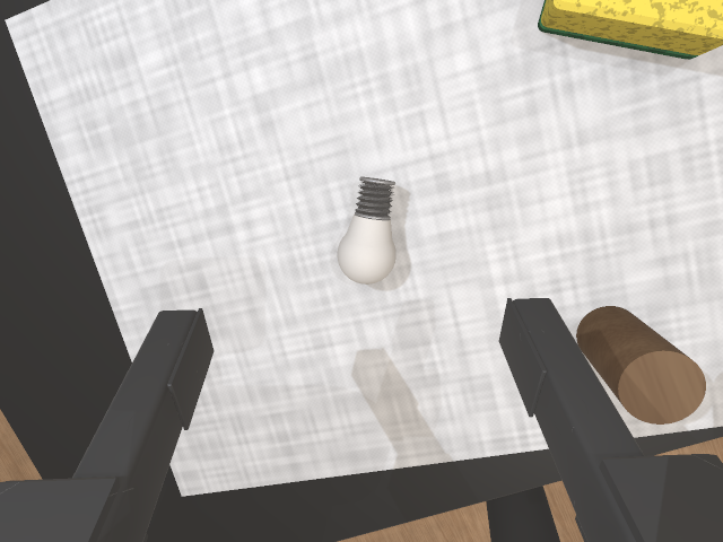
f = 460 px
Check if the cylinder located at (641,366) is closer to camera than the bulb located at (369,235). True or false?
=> true
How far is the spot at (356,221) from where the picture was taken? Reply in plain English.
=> Around 20.4 cm.
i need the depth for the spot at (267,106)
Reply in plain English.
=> Maybe 22.0 cm.
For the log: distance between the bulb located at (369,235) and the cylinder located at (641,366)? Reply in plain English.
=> 11.4 cm
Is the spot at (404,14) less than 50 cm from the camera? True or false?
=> true
